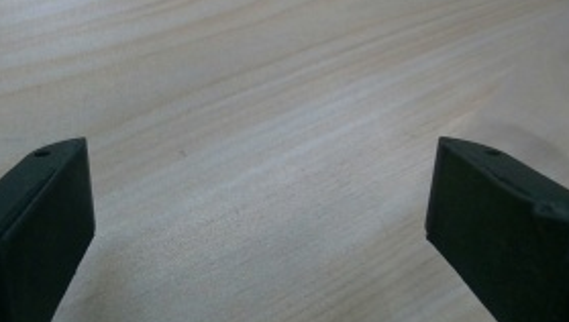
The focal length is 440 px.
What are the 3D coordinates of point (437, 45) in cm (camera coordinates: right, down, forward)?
(5.8, -4.4, 17.5)

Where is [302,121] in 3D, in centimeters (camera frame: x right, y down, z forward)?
(0.6, -1.3, 14.6)

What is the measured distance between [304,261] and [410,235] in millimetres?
33

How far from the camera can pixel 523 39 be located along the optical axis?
0.611 ft

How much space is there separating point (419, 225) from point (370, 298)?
2.8 centimetres

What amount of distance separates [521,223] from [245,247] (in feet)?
0.223

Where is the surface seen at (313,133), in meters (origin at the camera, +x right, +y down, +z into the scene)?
(0.009, -0.009, 0.144)

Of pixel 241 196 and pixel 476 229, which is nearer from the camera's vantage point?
pixel 476 229

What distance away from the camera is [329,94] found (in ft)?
0.501

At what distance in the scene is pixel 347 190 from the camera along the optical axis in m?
0.138

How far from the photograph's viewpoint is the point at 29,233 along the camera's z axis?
0.066m

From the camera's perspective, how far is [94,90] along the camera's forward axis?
0.134 m

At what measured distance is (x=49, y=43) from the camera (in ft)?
0.454

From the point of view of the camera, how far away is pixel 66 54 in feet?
0.452

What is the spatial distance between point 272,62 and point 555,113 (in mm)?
103

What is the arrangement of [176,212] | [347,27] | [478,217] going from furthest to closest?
1. [347,27]
2. [176,212]
3. [478,217]

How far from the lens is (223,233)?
0.404 ft

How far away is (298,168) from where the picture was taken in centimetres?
13.7

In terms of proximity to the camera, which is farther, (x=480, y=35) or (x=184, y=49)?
(x=480, y=35)

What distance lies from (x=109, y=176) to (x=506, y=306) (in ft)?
0.325

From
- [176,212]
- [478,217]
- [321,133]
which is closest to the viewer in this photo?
[478,217]

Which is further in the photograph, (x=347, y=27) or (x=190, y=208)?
(x=347, y=27)

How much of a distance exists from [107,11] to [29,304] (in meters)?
0.116
